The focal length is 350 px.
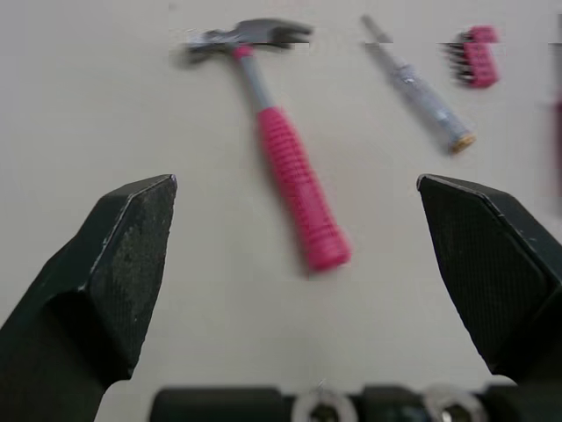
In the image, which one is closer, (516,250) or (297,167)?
(516,250)

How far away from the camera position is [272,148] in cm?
21.1

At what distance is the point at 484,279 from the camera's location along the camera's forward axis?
0.226 ft

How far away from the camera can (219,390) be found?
50 millimetres

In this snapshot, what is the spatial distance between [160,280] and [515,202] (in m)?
0.081

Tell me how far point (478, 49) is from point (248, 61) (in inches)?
7.25

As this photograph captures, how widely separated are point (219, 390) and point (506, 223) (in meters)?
0.058

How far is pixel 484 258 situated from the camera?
2.71 inches

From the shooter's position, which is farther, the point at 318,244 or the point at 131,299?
the point at 318,244

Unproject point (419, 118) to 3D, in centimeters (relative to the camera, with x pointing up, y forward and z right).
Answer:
(6.7, 24.8, 10.0)

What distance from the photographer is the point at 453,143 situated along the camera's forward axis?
0.237 metres

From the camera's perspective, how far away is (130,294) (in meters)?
0.067

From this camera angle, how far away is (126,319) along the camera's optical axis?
0.065m

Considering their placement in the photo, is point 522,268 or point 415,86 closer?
point 522,268

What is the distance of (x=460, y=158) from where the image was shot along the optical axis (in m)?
0.231

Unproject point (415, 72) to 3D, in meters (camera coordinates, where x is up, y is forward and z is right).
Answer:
(0.108, 0.269, 0.106)

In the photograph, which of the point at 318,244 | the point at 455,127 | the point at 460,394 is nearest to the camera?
the point at 460,394

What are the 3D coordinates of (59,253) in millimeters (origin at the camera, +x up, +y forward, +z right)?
(-8, 61, -39)

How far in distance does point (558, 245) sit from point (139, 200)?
8.0cm

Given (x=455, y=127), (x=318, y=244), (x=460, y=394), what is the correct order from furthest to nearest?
(x=455, y=127) > (x=318, y=244) > (x=460, y=394)

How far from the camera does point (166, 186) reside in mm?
92
